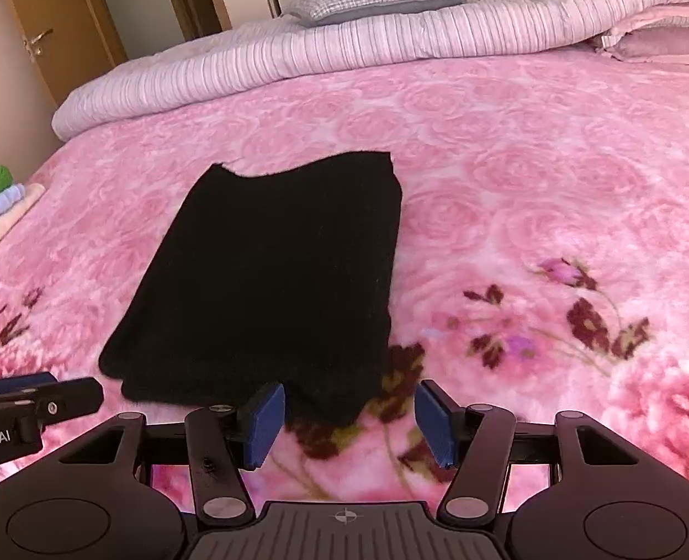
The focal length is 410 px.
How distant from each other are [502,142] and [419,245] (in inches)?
9.60

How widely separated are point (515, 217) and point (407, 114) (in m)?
0.325

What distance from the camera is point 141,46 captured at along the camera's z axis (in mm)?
3020

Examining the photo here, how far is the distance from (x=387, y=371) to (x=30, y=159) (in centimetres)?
226.9

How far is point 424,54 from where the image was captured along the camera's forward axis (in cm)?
77.7

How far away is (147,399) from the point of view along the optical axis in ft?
0.919

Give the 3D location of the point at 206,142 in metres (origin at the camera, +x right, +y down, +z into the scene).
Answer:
(-0.256, -0.257, 0.707)

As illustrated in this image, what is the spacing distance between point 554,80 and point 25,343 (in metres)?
0.919

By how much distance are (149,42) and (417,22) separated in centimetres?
339.9

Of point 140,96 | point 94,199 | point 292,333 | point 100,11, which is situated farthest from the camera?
point 100,11

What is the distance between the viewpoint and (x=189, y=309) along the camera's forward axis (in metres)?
0.319

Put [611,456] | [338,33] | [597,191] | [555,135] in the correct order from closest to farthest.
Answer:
1. [611,456]
2. [597,191]
3. [555,135]
4. [338,33]

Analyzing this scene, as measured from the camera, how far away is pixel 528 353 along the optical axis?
253 millimetres

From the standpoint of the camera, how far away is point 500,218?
14.41 inches

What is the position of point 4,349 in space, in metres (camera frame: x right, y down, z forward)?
(-0.418, 0.082, 0.371)

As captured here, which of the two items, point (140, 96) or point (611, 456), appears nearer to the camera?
point (611, 456)

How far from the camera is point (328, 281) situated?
0.308 meters

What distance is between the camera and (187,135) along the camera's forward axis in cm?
76.9

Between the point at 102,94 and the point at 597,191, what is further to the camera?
the point at 102,94

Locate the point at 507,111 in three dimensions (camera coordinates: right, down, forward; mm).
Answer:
(250, -260, 560)

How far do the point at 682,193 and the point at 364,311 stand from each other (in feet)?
1.277

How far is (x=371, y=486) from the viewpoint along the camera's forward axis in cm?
22.1

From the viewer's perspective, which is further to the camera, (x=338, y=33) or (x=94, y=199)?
(x=338, y=33)
